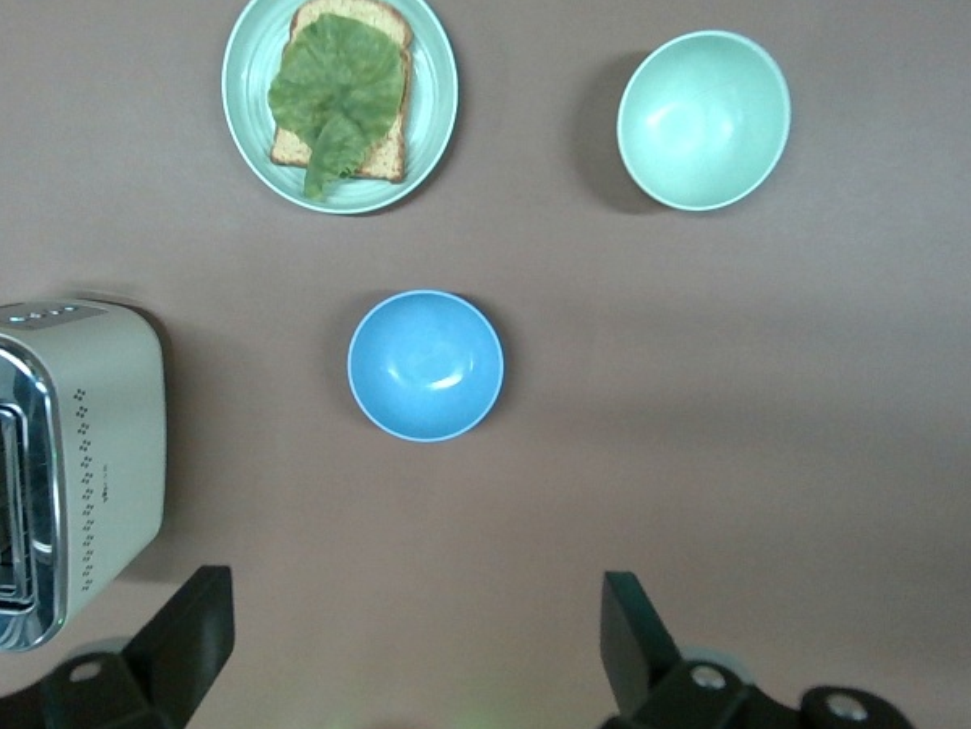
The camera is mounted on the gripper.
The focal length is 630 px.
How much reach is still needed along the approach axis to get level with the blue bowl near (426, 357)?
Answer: ~0.434 meters
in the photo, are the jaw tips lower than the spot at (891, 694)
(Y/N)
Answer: N
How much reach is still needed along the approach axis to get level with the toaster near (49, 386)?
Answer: ~0.271 meters
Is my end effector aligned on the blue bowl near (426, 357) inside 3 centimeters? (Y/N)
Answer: N
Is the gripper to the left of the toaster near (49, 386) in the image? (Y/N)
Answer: N
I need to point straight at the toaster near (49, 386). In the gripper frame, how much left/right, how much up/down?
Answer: left by 0.274 meters; up by 0.026 meters
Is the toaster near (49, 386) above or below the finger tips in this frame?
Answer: above
